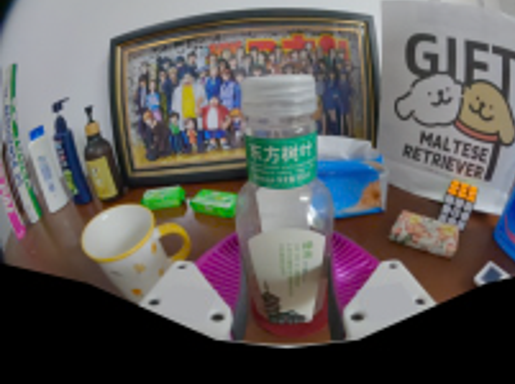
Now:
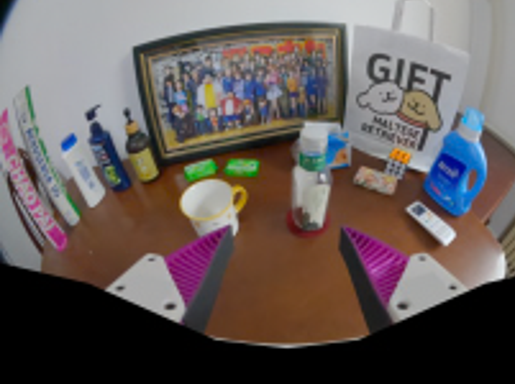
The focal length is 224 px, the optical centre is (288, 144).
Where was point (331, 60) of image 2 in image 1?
[357, 64]
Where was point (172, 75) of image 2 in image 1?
[148, 74]
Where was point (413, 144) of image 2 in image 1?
[480, 171]
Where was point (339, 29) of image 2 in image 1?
[365, 23]
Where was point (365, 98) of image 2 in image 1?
[406, 104]
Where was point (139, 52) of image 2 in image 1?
[116, 45]
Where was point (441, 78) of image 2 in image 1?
[508, 58]
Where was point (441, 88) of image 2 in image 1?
[510, 74]
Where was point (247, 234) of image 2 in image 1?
hidden
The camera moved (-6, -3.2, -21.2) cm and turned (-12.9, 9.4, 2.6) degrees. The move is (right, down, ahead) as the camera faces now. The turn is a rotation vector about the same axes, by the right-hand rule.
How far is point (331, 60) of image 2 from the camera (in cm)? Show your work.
Same point in image 1: (357, 64)
Lens distortion: too large to triangulate
Depth by eye ~ 64.0 cm
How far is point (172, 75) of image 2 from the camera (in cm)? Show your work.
Same point in image 1: (148, 74)
Lens distortion: too large to triangulate
Depth by eye ~ 50.8 cm
